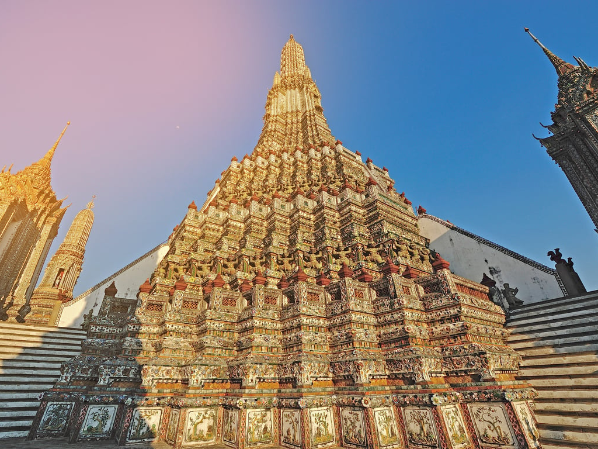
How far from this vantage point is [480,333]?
7630 mm

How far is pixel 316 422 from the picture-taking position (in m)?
6.77

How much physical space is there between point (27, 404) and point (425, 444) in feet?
35.9

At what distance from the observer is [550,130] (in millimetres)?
16860

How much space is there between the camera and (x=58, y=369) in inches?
406

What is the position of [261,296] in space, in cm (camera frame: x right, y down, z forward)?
(-119, 225, 920)

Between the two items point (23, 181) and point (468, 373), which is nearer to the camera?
point (468, 373)

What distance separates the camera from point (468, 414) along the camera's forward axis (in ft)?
21.2

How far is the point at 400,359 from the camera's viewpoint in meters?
7.40

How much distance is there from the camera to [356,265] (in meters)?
11.6

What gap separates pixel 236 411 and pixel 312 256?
646 centimetres

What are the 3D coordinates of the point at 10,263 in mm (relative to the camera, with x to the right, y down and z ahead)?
(-17019, 2321, 16739)

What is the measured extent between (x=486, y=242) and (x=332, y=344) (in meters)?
9.51

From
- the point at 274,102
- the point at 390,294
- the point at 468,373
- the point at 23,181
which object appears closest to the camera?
the point at 468,373

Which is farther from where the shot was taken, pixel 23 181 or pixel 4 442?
pixel 23 181

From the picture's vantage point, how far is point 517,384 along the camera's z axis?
6621 mm

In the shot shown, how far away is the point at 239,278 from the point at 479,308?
7.91 meters

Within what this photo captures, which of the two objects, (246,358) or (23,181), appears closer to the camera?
(246,358)

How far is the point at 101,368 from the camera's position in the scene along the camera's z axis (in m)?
7.74

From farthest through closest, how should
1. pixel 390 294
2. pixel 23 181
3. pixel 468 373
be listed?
pixel 23 181 → pixel 390 294 → pixel 468 373

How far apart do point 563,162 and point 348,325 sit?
53.5ft

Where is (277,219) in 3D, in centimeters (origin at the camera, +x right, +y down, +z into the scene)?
(-108, -25, 1463)

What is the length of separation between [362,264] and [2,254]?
1940 centimetres
